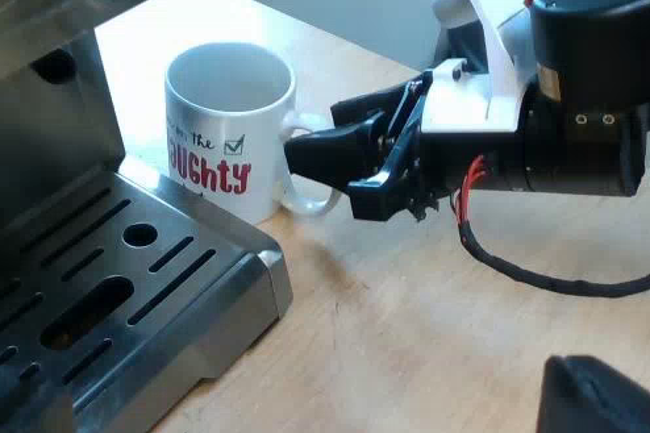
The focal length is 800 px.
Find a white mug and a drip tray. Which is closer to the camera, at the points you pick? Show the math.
White mug: at (233, 116), depth ≈ 45.6 cm
Drip tray: at (121, 298), depth ≈ 40.7 cm
Compare the depths: 40.7 < 45.6
Answer: drip tray
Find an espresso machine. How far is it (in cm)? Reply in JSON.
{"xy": [45, 298], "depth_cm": 39.9}
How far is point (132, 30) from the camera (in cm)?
68.5
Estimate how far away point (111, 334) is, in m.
0.39
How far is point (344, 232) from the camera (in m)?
0.53
